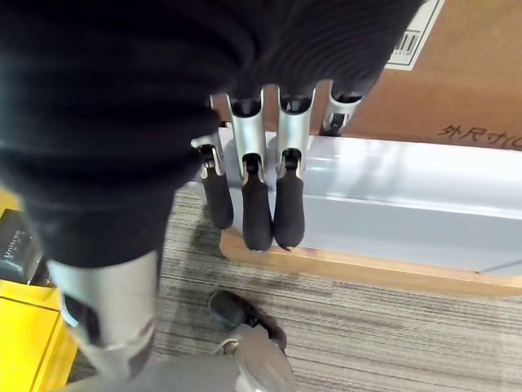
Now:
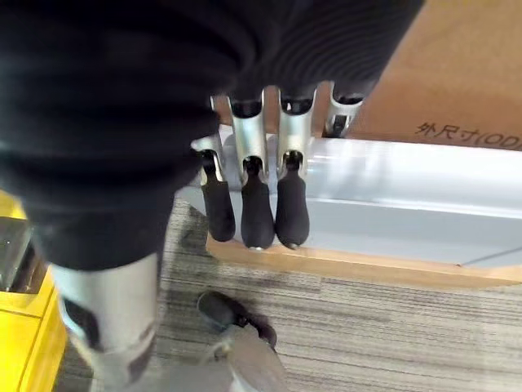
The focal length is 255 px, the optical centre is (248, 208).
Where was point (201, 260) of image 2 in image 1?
[213, 259]
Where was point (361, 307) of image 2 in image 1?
[374, 313]
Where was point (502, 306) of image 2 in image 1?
[521, 316]
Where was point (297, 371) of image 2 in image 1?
[306, 375]
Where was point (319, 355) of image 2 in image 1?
[329, 360]
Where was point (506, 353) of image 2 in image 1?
out of view
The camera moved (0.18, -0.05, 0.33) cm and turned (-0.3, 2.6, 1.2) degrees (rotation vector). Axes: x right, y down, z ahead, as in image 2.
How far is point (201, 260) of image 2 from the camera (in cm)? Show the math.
Same point in image 1: (213, 259)
Lens distortion: small
Corrected for the turn = (213, 259) rotated by (0.3, -2.6, -1.2) degrees = (202, 259)
Shift in x = 202 - 201 = 1 px, too small to triangulate
Estimated depth: about 63.7 cm
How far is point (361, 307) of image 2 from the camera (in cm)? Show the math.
Same point in image 1: (374, 313)
Lens distortion: small
Corrected for the turn = (374, 313) rotated by (0.3, -2.6, -1.2) degrees = (362, 307)
Shift in x = 362 - 361 = 1 px, too small to triangulate
Estimated depth: about 57.5 cm
